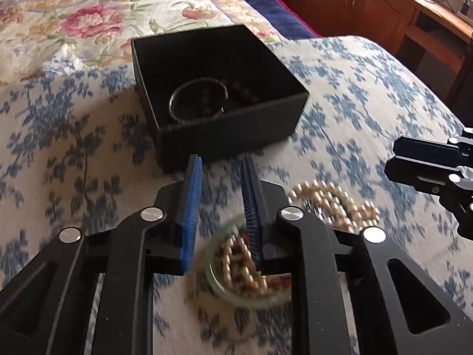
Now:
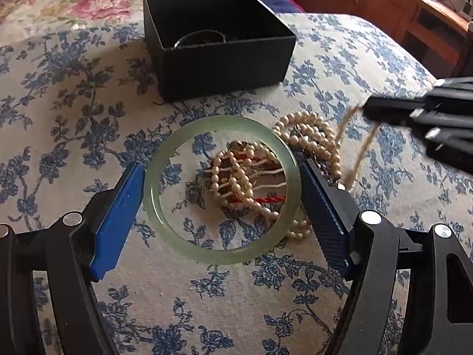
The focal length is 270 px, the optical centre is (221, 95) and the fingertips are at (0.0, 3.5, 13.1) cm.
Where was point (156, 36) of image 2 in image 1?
[148, 103]
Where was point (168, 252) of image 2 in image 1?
[185, 342]
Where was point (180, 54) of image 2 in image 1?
[179, 133]
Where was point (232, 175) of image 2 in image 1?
[244, 264]
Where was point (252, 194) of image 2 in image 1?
[265, 279]
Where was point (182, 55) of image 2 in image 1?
[181, 133]
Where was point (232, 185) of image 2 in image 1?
[245, 274]
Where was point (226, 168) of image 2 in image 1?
[237, 256]
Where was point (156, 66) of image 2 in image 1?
[151, 129]
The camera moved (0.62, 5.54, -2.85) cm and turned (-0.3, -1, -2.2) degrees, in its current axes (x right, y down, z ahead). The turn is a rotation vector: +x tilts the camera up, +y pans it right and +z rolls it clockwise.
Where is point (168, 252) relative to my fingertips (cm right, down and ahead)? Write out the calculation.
Same point in image 1: (185, 342)
Lens distortion: too large to triangulate
Estimated depth ≈ 14.4 cm
Right of the camera ≈ -3.3 cm
Down from the camera ≈ 9.7 cm
From the fingertips = (right, down, depth) − fingertips = (-3.3, 9.7, 14.4) − (0.0, 3.5, 13.1) = (-3.3, 6.2, 1.3) cm
Between the fingers? no
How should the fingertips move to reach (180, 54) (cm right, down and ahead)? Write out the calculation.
Same point in image 1: (179, 133)
Lens distortion: small
With the camera's turn undone = (179, 133) rotated by (0.3, 1, 2.2) degrees = (182, 130)
Disparity in y = 130 − 54 = 76 px
Pixels from centre = 130 − 95 = 35 px
Depth = (focal length × move down − pixels from centre × move ahead) ÷ disparity = (270 × 5.54 − 35 × (-2.85)) ÷ 76 = (1495.8 − (-99.75)) ÷ 76 = 1595.55 ÷ 76 = 21.0 cm
Right of the camera = (x − centre x) × depth ÷ focal length = (180 − 221) × 21.0 ÷ 270 = -3.2 cm
Down from the camera = (y − centre y) × depth ÷ focal length = (54 − 95) × 21.0 ÷ 270 = -3.2 cm
From the fingertips = (right, down, depth) − fingertips = (-3.2, -3.2, 21.0) − (0.0, 3.5, 13.1) = (-3.2, -6.7, 7.9) cm
Between the fingers? no
